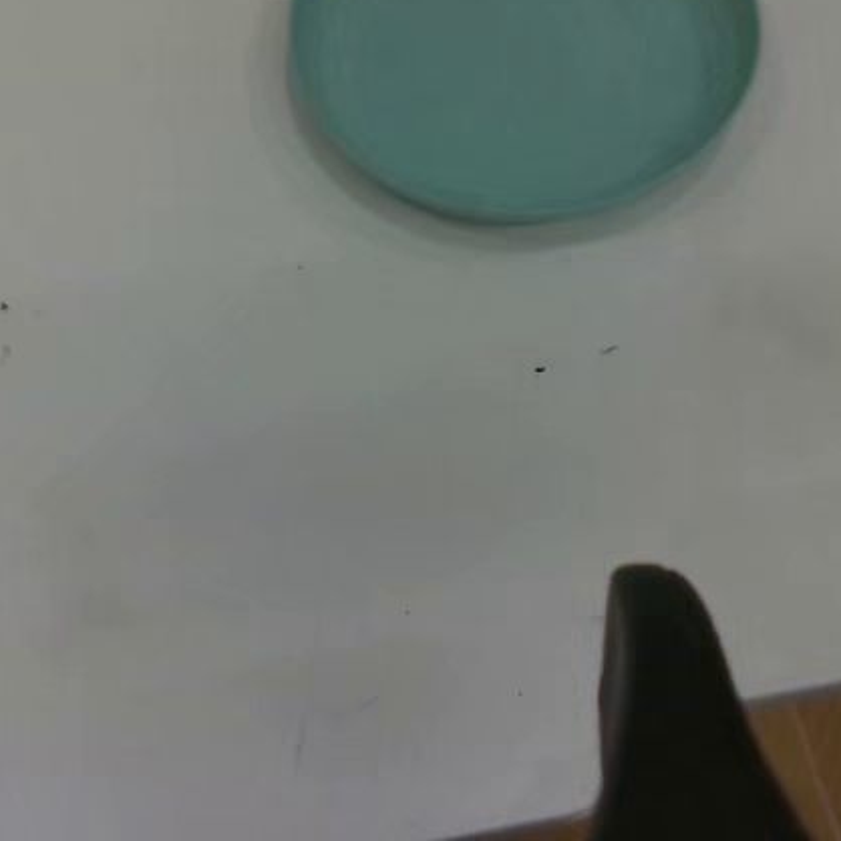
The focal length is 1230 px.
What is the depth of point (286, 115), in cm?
52.3
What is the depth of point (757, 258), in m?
0.489
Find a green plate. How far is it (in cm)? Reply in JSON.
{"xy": [524, 47], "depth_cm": 53.2}
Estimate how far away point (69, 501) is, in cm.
44.9
